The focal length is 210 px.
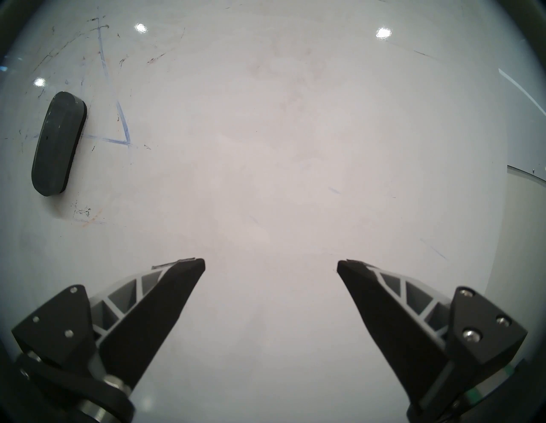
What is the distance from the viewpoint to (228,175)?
0.684ft

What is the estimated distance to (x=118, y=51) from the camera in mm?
196

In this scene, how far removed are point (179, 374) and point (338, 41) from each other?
1.412 feet

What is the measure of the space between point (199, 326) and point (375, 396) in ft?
0.838

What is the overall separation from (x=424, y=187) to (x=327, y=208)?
10.6 centimetres

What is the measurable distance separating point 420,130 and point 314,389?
32.8cm

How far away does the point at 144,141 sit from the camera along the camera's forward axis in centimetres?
20.7

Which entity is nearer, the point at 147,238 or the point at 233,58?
the point at 233,58

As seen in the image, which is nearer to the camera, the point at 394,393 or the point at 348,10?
the point at 348,10

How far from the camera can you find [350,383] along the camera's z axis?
22.7 centimetres

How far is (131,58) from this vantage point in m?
0.198

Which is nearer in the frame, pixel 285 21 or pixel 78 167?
pixel 285 21

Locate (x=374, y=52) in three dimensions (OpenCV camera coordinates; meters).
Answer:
(0.108, -0.160, 0.189)

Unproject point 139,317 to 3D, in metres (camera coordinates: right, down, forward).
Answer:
(-0.044, 0.037, 0.063)

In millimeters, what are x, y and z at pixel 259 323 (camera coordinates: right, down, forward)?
(-12, 130, 223)

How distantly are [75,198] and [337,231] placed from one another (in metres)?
0.307

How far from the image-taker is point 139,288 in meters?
0.072

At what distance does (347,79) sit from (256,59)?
0.093 m

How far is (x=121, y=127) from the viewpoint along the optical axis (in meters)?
0.206

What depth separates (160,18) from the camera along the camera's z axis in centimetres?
19.1

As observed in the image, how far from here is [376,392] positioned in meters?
0.228
